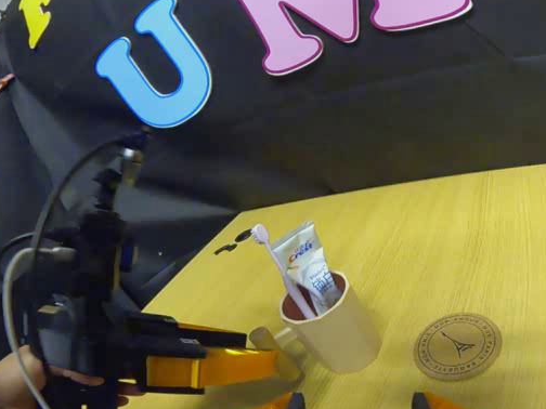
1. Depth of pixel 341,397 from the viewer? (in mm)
Estimated at 282 millimeters.
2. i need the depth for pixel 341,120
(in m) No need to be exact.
Looks like 0.59 meters.
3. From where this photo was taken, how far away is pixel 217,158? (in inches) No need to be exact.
31 inches, roughly.
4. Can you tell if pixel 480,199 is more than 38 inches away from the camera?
no
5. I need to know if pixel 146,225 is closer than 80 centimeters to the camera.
no
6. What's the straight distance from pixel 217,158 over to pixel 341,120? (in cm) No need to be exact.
It comes to 32 centimeters.
